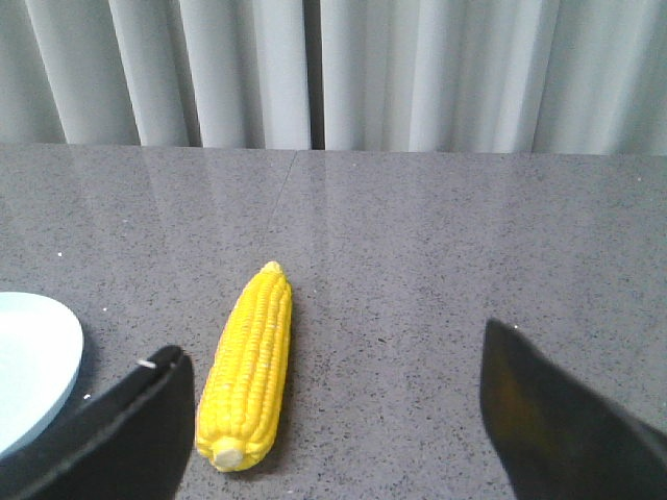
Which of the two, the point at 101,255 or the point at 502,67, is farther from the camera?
the point at 502,67

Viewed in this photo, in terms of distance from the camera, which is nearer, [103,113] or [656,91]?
[656,91]

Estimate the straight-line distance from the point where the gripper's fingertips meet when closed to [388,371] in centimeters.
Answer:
26.5

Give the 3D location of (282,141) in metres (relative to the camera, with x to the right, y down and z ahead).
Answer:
(-0.066, -0.136, 0.719)

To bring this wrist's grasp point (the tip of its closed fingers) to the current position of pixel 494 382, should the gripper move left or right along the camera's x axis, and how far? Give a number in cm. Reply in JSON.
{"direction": "right", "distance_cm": 3.2}

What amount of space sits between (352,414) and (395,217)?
257 millimetres

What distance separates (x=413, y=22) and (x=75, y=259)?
458 mm

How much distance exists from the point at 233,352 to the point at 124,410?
0.245m

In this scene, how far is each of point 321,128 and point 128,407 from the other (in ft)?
2.162

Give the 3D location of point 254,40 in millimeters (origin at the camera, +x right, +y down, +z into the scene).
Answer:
(-96, -252, 657)

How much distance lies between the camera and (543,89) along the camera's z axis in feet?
2.146

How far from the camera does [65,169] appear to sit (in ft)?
2.202

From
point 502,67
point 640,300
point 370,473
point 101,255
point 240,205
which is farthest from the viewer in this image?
point 502,67

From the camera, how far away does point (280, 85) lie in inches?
26.53

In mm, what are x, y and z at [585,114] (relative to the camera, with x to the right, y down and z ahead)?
(328, -159, 665)

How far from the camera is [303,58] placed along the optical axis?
660 millimetres

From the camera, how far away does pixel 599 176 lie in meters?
0.617

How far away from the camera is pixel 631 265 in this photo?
0.469 metres

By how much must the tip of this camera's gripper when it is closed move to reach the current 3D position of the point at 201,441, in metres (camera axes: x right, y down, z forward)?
(-0.075, 0.082, 0.173)

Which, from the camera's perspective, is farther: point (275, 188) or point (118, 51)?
point (118, 51)

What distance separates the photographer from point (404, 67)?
651 millimetres

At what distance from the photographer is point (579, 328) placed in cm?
40.2

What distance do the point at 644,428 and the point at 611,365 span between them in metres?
0.339

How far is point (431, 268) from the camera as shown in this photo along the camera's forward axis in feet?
1.549

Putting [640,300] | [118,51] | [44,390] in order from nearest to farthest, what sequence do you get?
[44,390] < [640,300] < [118,51]

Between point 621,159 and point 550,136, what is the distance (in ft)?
0.296

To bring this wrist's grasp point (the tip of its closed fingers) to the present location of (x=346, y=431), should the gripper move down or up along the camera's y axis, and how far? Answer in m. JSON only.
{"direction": "down", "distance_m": 0.092}
